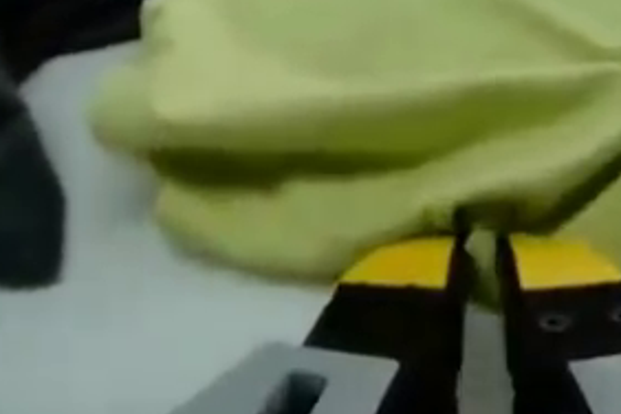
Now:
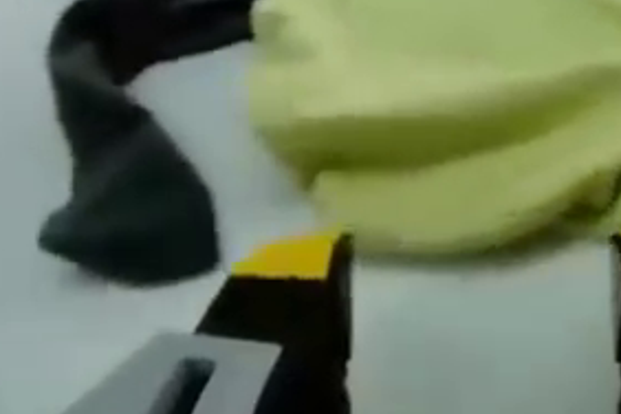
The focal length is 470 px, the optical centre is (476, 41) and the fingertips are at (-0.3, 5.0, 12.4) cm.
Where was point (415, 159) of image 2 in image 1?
[276, 173]
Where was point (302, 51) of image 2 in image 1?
[173, 52]
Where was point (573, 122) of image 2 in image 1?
[473, 140]
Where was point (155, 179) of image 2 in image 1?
[14, 177]
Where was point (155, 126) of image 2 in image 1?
[27, 122]
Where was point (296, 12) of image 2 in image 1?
[180, 9]
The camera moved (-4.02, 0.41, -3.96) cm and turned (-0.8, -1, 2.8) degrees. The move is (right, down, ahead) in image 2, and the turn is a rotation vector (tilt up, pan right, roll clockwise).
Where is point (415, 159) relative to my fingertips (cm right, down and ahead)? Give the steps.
Match in image 1: (276, 173)
Lens distortion: too large to triangulate
Depth by eye ≈ 16.3 cm
Right of the camera = (x − centre x) × depth / focal length = (415 − 476) × 16.3 / 470 = -2.1 cm
Down from the camera = (y − centre y) × depth / focal length = (159 − 41) × 16.3 / 470 = 4.1 cm
From the fingertips = (right, down, depth) − fingertips = (-2.1, 4.1, 16.3) − (-0.3, 5.0, 12.4) = (-1.8, -0.9, 3.9) cm
Between the fingers? no
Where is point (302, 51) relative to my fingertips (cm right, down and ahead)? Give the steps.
Match in image 1: (173, 52)
Lens distortion: too large to triangulate
Depth by eye ≈ 20.3 cm
Right of the camera ≈ -7.9 cm
Down from the camera ≈ 0.5 cm
From the fingertips = (right, down, depth) − fingertips = (-7.9, 0.5, 20.3) − (-0.3, 5.0, 12.4) = (-7.6, -4.5, 7.9) cm
Between the fingers? no
